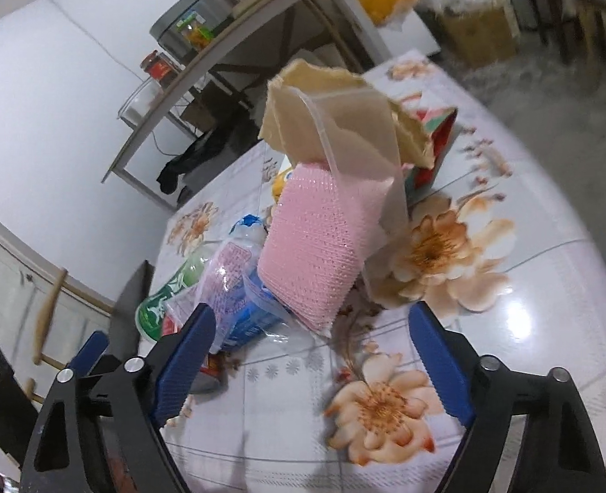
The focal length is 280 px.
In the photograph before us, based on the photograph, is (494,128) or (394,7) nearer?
(494,128)

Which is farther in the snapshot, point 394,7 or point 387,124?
point 394,7

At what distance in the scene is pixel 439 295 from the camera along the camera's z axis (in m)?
0.189

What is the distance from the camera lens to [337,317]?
23.9cm

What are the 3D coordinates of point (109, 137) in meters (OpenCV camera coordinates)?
(-1.223, -0.665, 1.336)

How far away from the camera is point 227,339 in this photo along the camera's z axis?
25.6 cm

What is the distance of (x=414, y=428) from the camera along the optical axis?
0.146 meters

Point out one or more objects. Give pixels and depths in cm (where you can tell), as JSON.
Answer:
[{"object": "pink sponge pack", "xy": [311, 246]}, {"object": "plastic bag", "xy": [235, 296], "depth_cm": 24.5}]

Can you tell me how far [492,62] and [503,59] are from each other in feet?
0.235

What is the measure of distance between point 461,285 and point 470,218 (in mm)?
60

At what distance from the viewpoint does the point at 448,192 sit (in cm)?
22.7

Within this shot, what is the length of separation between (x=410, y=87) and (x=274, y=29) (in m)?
1.500

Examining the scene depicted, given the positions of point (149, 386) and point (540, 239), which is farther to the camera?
point (540, 239)

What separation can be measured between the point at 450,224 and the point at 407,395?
140 millimetres

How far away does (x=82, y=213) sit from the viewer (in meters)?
1.125

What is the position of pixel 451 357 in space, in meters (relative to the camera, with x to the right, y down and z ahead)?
(0.047, 0.036, 0.076)

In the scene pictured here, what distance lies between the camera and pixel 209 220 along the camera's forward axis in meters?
0.548

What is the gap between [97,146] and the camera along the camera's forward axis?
1.255m
